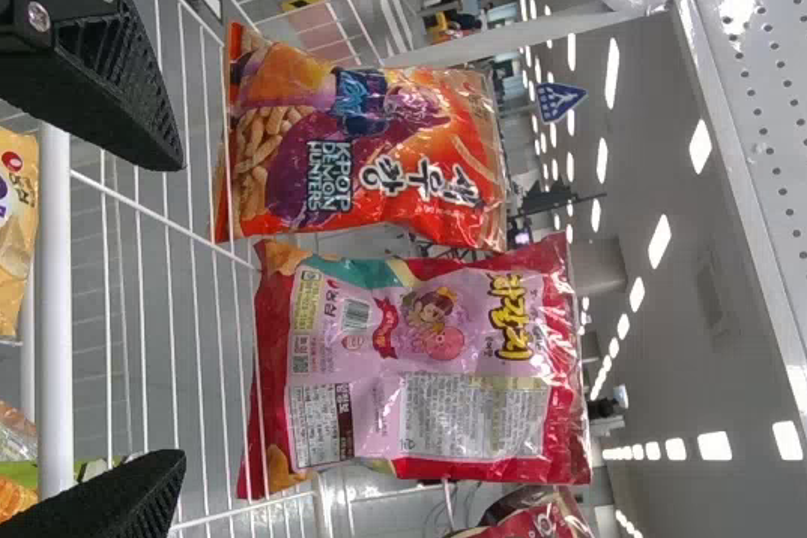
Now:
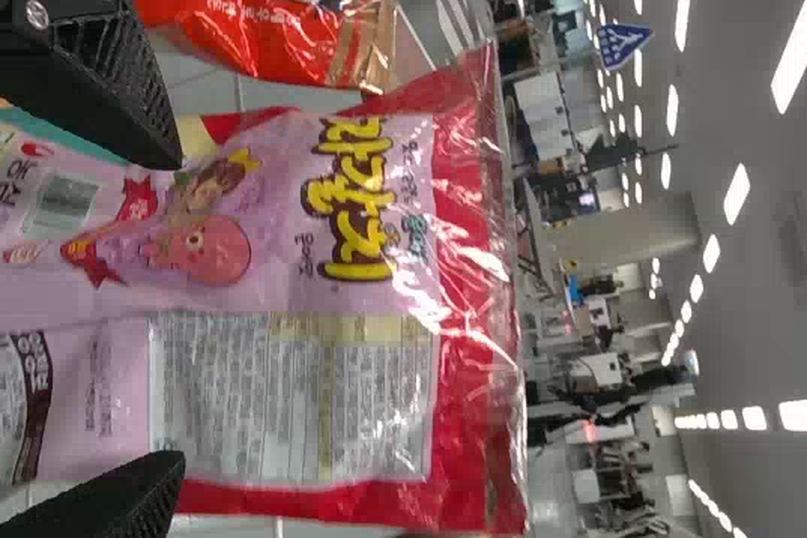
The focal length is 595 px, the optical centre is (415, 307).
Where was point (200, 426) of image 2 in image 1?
[429, 431]
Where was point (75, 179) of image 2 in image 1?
[357, 301]
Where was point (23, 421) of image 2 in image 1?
[337, 428]
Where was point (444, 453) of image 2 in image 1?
[549, 443]
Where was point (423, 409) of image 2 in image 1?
[540, 422]
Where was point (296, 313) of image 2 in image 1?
[480, 374]
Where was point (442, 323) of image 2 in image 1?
[552, 380]
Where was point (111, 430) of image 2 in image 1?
[386, 433]
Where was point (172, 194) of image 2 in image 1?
[405, 309]
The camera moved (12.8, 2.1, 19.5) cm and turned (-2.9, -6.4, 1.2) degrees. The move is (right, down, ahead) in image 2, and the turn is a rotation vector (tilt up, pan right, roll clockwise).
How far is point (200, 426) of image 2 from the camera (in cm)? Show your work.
In image 1: (429, 431)
Lens distortion: small
Corrected for the turn = (429, 431) rotated by (2.9, 6.4, -1.2) degrees = (498, 400)
Disparity in x = 498 - 200 = 298 px
Pixels from centre = 498 - 415 = 83 px
Depth = (focal length * move right - pixels from centre * move ahead) / disparity = (595 * 12.8 - 83 * 19.5) / 298 = (7616 - 1618.5) / 298 = 5997.5 / 298 = 20.1 cm
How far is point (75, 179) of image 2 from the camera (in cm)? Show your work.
In image 1: (357, 301)
Lens distortion: small
Corrected for the turn = (357, 301) rotated by (2.9, 6.4, -1.2) degrees = (423, 271)
Disparity in x = 423 - 75 = 348 px
Pixels from centre = 423 - 415 = 8 px
Depth = (focal length * move right - pixels from centre * move ahead) / disparity = (595 * 12.8 - 8 * 19.5) / 348 = (7616 - 156) / 348 = 7460 / 348 = 21.4 cm
